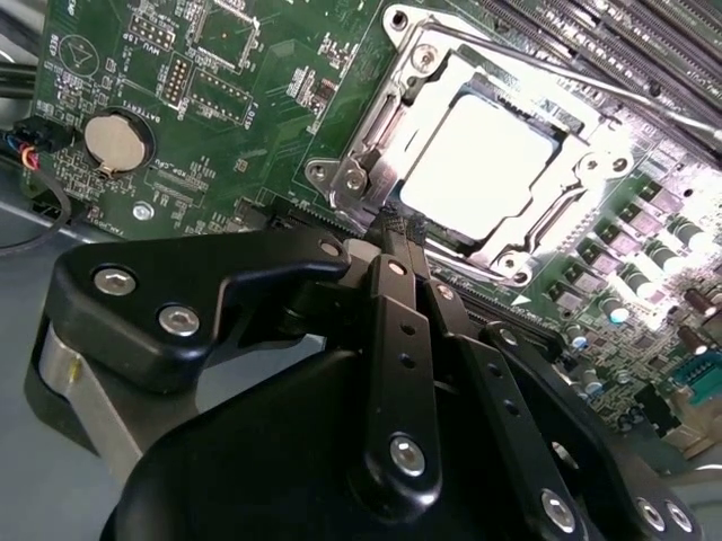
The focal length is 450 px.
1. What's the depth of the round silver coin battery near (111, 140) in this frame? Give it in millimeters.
151mm.
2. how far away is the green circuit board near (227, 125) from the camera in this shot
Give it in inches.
6.1in.
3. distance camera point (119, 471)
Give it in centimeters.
6.6cm.
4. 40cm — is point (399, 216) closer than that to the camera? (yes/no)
Yes.
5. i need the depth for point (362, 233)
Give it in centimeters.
17.6cm.
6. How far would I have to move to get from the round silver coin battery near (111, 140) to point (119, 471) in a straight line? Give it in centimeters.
12.2cm.
